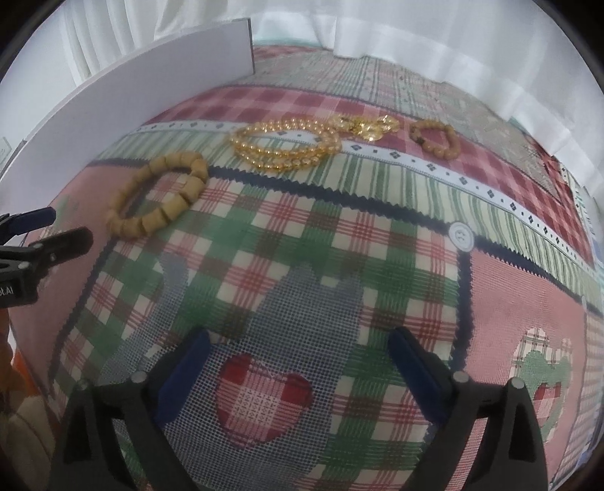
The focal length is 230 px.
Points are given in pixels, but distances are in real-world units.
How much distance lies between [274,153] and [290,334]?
0.129 metres

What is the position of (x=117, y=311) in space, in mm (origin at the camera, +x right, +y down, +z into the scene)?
(-115, 32, 111)

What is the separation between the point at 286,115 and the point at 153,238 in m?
0.166

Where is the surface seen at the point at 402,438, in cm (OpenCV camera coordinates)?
(5.4, 9.1, 8.3)

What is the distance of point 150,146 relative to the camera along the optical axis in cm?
18.3

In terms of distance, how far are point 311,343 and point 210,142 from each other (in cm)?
18.3

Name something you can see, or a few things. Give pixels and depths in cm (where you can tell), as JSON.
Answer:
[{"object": "white button", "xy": [461, 235], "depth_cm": 13.2}, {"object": "chunky wooden bead bracelet", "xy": [159, 196]}, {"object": "tall white box wall", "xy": [132, 101], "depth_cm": 17.8}, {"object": "gold bead necklace", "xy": [291, 145]}, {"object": "small brown bead bracelet", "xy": [435, 137]}, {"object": "checked tablecloth", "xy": [339, 233], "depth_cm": 13.4}]

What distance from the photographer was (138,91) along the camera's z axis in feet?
0.569

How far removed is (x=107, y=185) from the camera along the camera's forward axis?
16.4cm

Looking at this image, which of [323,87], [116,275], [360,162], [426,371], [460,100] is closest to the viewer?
[426,371]

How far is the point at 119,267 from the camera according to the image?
0.126 meters

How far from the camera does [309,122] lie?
0.187 metres

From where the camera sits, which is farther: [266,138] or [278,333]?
[266,138]

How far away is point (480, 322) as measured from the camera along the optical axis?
0.106 metres

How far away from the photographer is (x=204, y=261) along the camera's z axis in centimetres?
12.7

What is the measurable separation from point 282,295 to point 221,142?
0.489 ft

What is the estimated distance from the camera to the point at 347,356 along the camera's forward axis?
10.4 centimetres

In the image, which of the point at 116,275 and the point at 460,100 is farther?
the point at 460,100
